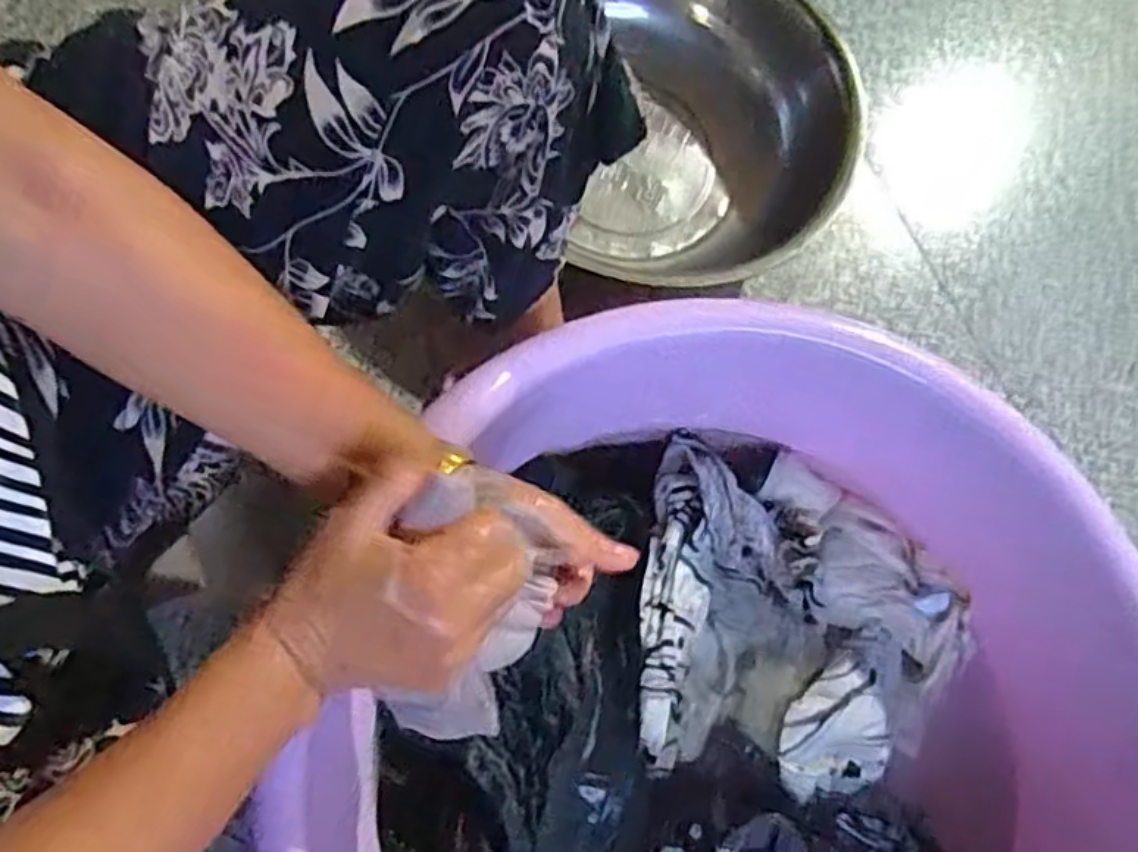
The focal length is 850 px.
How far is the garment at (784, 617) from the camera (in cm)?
65.4
